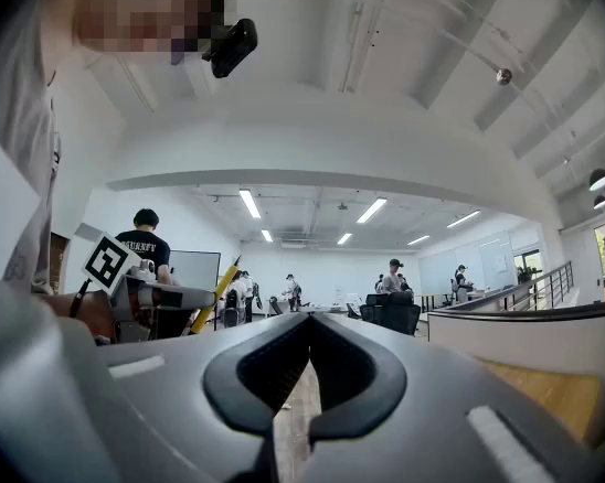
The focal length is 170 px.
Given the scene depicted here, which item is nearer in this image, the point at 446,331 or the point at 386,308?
the point at 446,331

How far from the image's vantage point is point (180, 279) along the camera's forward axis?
7.884 ft

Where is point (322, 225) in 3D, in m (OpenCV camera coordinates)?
(0.732, -0.578, 5.913)

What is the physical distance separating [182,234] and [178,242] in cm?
22.6

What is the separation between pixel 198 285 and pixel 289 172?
2295 millimetres

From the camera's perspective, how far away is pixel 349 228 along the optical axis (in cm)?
592.6

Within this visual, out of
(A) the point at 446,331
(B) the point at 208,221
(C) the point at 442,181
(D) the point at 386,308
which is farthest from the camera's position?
(B) the point at 208,221

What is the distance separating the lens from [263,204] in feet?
15.513

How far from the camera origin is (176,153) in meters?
1.309

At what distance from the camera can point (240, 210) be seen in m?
4.790

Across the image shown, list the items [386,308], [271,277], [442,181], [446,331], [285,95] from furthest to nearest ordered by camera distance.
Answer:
[271,277], [386,308], [285,95], [442,181], [446,331]

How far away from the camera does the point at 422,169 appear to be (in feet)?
4.515

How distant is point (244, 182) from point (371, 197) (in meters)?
4.079

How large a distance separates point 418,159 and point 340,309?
3.161 m

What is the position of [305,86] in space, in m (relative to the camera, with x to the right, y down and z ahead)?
(0.004, -1.910, 1.591)

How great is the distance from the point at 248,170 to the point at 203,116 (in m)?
1.059

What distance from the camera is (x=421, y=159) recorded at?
141.2 cm

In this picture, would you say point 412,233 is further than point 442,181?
Yes

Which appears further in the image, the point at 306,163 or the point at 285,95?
the point at 285,95

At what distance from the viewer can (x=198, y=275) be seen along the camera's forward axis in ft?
8.039

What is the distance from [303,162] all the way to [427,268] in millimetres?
7167

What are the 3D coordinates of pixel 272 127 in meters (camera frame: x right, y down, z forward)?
(-0.307, -1.101, 1.407)

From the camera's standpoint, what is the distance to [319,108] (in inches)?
59.26
